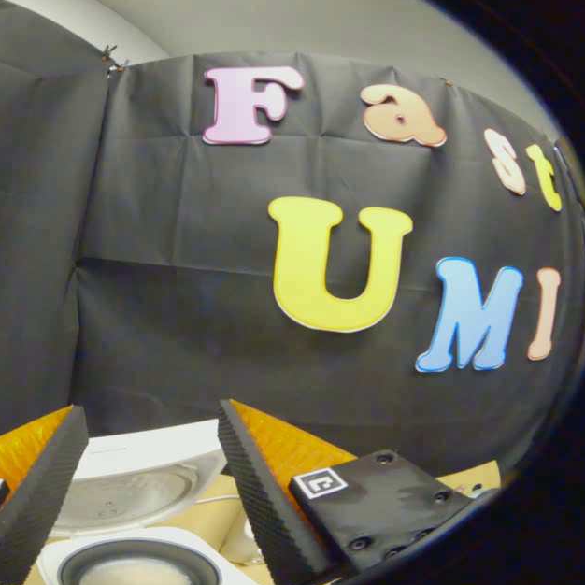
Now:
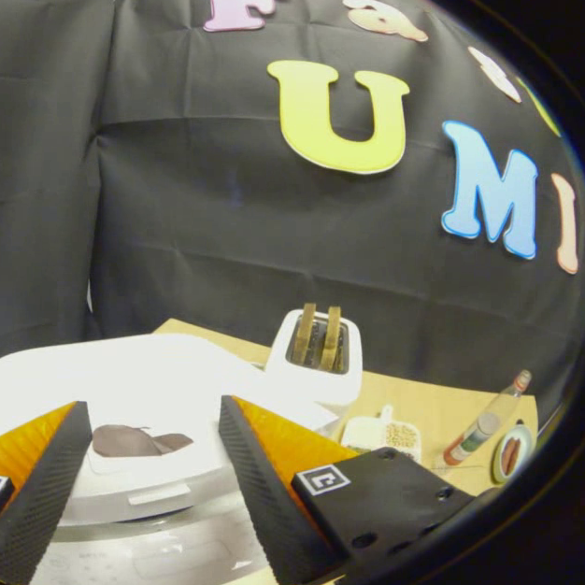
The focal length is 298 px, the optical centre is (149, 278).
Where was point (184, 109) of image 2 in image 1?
[173, 255]
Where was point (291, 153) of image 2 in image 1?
[279, 313]
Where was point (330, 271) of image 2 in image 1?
[305, 417]
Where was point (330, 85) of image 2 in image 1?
[331, 230]
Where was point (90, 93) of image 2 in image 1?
[72, 219]
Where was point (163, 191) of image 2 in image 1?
[143, 339]
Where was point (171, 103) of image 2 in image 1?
[159, 244]
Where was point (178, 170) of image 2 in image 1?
[161, 320]
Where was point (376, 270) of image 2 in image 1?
[348, 412]
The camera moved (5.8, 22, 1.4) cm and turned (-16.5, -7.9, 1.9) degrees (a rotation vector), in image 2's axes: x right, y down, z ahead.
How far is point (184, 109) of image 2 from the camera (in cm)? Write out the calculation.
Match in image 1: (173, 255)
Lens distortion: too large to triangulate
Estimated depth ≈ 65.6 cm
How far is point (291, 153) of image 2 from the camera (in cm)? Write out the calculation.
Match in image 1: (279, 313)
Lens distortion: too large to triangulate
Estimated depth ≈ 56.9 cm
